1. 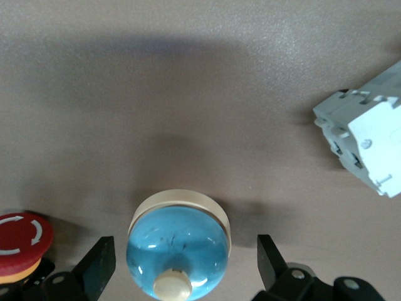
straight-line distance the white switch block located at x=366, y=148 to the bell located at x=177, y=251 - 9.8 cm
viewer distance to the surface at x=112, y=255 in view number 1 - 14.6 cm
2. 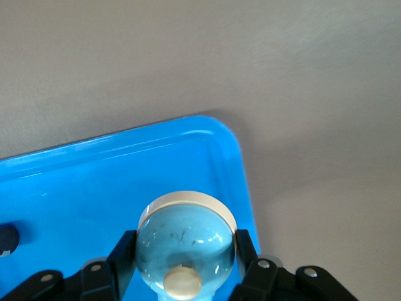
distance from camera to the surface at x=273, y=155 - 23.9 cm
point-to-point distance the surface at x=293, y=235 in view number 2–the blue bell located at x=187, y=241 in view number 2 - 17.7 cm
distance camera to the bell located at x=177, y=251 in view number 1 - 12.0 cm
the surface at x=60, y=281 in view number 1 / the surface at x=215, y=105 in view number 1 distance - 10.7 cm
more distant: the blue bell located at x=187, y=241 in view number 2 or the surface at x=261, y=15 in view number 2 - the surface at x=261, y=15 in view number 2
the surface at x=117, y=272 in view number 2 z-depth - 11.7 cm
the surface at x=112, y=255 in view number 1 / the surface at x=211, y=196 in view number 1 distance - 7.0 cm
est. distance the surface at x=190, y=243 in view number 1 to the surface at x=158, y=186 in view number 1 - 4.0 cm
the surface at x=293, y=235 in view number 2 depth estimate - 26.0 cm
